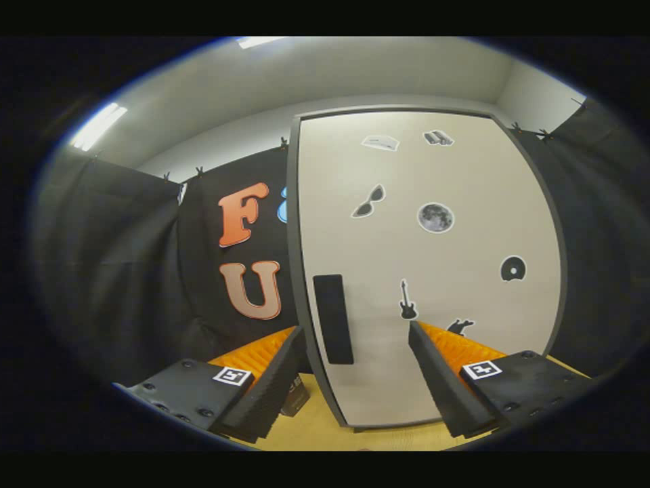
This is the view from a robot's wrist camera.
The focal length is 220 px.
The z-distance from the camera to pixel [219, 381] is 2.5 inches.
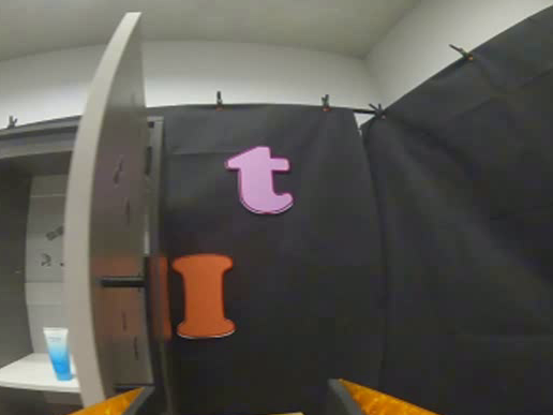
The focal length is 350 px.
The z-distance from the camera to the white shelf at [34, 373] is 19.9 inches.
